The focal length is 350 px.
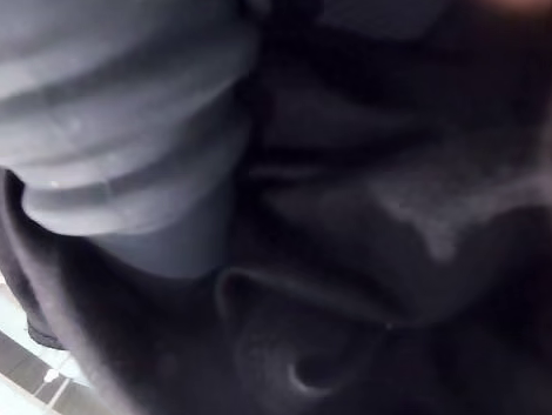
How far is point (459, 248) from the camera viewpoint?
0.255 feet

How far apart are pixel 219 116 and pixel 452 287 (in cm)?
6.0

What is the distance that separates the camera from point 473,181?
0.07m

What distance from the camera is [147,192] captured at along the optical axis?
0.06 meters

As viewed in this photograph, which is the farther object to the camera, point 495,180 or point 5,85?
point 495,180

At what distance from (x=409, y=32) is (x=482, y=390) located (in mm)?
75

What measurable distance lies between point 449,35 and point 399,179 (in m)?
0.03

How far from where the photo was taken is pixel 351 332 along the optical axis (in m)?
0.08

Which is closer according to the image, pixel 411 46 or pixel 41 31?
pixel 41 31

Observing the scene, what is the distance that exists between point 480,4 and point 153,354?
9.1 cm

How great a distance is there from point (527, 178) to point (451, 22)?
0.03 m

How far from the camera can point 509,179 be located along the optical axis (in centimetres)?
7.5

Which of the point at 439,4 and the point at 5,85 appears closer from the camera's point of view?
the point at 5,85

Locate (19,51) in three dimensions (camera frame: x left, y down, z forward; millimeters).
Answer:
(33, -20, 44)

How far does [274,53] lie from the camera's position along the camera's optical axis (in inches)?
2.96

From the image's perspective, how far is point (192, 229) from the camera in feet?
0.23

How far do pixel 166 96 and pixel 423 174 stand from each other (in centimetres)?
5.2

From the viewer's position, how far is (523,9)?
2.83 inches

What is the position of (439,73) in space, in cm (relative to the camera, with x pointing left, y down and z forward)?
(-3.3, -2.7, 8.0)

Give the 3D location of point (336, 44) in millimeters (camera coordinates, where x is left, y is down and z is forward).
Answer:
(-12, -33, 78)

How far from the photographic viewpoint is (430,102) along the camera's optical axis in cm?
8.0
